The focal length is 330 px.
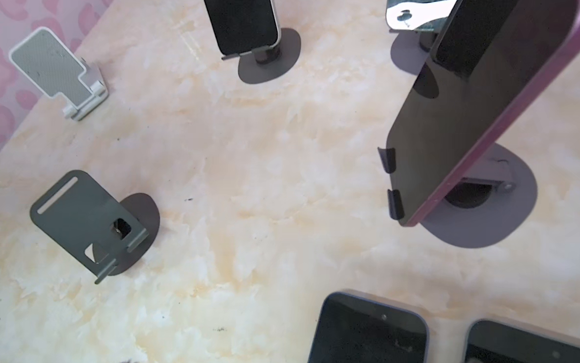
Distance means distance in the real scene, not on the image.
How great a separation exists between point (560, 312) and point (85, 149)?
1.731 feet

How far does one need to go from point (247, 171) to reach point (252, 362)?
0.533ft

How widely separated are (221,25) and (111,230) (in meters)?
0.216

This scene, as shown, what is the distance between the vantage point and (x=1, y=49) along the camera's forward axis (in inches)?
24.08

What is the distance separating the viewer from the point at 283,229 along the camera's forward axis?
283 mm

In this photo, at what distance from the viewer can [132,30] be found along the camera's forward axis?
58.2 cm

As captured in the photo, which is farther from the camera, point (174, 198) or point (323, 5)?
point (323, 5)

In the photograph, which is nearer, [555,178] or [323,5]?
[555,178]

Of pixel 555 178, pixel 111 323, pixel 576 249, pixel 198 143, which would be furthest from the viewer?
pixel 198 143

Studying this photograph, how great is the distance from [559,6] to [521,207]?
0.156m

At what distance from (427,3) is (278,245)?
0.707 feet

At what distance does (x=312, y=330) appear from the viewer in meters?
0.235

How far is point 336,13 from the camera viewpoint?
1.305ft

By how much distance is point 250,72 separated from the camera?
1.322 ft

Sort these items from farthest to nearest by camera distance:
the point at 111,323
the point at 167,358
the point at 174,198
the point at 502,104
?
1. the point at 174,198
2. the point at 111,323
3. the point at 167,358
4. the point at 502,104

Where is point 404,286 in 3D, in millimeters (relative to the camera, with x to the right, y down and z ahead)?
(80, 69, 228)

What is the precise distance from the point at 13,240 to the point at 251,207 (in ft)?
1.103

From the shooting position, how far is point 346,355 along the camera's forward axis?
0.212 m

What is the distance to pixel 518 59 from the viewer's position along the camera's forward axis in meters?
0.120

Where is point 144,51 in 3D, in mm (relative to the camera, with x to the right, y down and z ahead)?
(-229, -190, 529)

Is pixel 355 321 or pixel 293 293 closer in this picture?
pixel 355 321

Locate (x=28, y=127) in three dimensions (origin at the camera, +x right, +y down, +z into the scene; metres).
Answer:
(-0.429, -0.082, 0.550)

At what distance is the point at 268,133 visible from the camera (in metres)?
0.345
